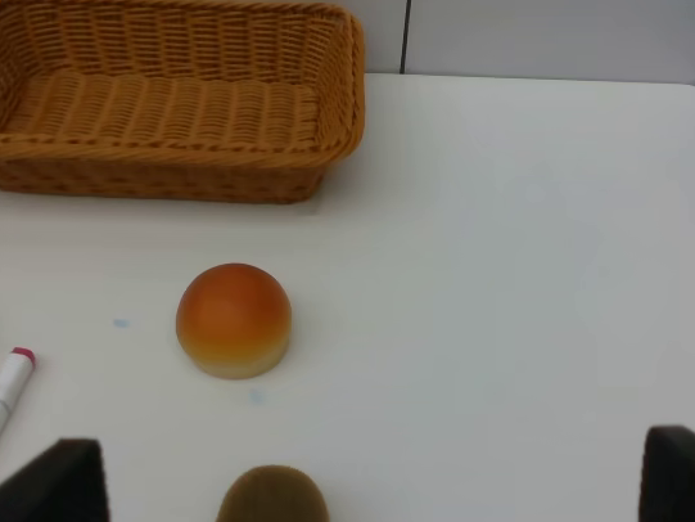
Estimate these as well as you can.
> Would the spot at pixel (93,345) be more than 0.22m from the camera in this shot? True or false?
true
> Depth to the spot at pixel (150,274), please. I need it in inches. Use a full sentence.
From where the picture was taken, the spot at pixel (150,274) is about 19.8in away.
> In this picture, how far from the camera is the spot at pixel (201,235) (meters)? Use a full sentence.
The z-distance from the camera to the spot at pixel (201,235) is 0.527m.
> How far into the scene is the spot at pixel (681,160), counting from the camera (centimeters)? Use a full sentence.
The spot at pixel (681,160) appears at a camera distance of 60.0cm.
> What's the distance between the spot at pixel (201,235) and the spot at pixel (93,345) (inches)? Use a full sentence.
Measured point to point, the spot at pixel (201,235) and the spot at pixel (93,345) are 4.1in apart.
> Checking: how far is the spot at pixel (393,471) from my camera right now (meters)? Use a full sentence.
Along the camera's viewing axis, the spot at pixel (393,471) is 0.414m out.
